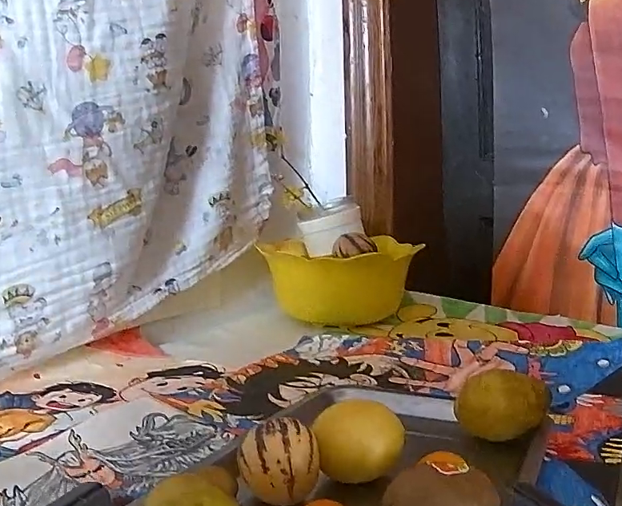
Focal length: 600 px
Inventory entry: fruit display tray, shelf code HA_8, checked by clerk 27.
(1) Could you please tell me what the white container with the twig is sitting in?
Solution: The yellow bowl
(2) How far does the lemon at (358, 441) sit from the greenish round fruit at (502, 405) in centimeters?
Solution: 11.6 centimeters.
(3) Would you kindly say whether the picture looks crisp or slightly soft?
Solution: Slightly soft and grainy
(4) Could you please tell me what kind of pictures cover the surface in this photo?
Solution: Colourful cartoon-style drawings
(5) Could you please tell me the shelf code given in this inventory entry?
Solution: HA_8
